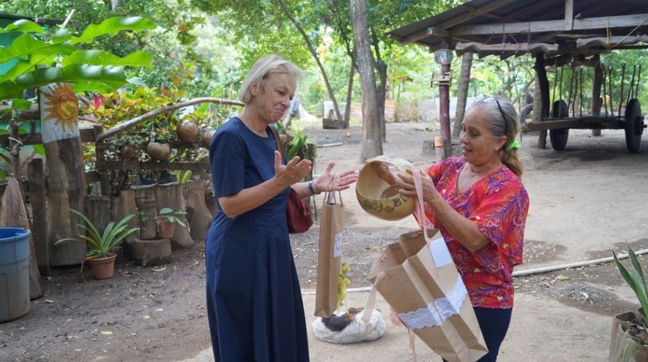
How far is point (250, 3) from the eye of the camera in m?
17.1

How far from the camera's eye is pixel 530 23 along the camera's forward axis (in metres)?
10.2

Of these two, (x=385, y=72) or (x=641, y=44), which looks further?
(x=385, y=72)

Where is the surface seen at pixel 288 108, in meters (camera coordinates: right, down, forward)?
(-0.14, -0.29, 2.44)

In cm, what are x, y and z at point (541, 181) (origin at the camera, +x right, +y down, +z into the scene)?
(354, 1, 996)

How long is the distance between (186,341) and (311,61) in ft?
68.5

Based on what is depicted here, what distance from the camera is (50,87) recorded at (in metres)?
5.32

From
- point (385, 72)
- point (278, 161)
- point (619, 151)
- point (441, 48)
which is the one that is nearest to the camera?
point (278, 161)

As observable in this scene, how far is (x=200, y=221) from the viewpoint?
6871mm

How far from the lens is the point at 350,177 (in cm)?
258

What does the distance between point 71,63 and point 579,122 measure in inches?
418

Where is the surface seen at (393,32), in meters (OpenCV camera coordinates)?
(1.21, -2.58, 10.61)

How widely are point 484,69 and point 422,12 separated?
36.4ft

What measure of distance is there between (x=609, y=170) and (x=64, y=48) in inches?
354

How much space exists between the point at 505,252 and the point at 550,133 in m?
12.2

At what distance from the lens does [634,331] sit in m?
2.83

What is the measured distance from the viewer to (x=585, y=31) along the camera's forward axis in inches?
429

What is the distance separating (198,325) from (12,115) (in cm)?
258

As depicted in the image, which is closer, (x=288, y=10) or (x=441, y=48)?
(x=441, y=48)

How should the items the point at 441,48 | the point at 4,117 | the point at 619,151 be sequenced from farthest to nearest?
the point at 619,151 → the point at 441,48 → the point at 4,117

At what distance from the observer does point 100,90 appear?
5336mm

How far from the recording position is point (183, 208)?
6.41 metres

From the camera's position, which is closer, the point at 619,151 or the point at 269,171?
the point at 269,171
